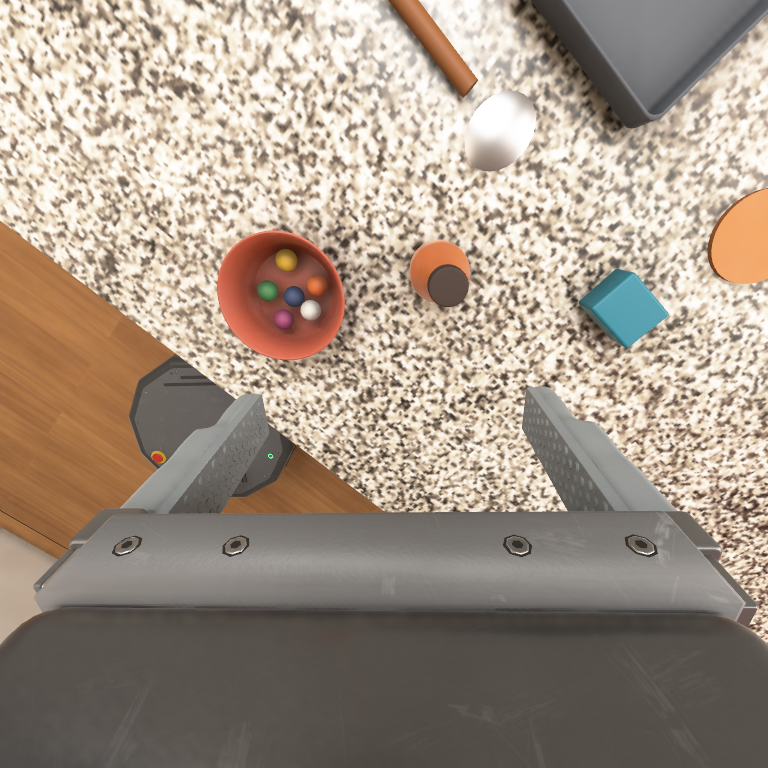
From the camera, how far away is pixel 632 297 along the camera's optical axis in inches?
13.27

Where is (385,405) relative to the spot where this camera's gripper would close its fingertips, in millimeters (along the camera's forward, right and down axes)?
(265, -2, 13)

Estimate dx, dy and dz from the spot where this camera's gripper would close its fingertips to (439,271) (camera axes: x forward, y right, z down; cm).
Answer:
(9.4, 3.4, -8.8)

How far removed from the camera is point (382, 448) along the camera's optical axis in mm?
451

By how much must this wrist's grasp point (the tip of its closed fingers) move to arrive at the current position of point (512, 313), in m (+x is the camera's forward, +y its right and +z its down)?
(0.217, 0.125, -0.082)

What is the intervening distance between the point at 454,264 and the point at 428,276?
0.84 inches

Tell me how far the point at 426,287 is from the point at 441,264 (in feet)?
0.071

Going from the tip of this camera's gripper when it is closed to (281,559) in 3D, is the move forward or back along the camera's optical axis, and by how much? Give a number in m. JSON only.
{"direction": "back", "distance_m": 0.097}

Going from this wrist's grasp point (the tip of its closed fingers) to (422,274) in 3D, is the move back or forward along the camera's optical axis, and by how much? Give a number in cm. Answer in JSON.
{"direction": "forward", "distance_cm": 13.7}

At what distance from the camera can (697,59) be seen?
29.2 cm

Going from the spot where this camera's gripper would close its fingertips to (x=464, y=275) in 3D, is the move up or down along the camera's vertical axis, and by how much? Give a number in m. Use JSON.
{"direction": "up", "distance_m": 0.085}

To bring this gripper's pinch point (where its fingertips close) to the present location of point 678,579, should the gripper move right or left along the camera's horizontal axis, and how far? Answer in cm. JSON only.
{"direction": "right", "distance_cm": 4.2}

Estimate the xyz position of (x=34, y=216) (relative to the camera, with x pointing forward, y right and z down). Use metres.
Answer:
(0.368, -0.339, -0.162)

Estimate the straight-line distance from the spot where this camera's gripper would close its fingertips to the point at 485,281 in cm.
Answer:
25.3

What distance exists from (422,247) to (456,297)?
89 millimetres

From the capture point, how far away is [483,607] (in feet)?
0.189

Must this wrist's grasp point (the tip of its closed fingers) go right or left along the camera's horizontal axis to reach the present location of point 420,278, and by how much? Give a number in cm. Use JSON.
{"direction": "right", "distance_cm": 2.6}

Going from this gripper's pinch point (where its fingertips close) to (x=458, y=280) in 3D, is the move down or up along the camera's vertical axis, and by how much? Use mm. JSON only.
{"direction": "up", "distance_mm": 82}

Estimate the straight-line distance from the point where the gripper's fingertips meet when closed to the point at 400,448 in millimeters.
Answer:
294

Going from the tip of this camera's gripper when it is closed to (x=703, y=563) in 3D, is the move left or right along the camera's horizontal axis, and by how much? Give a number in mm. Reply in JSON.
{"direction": "right", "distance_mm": 48}
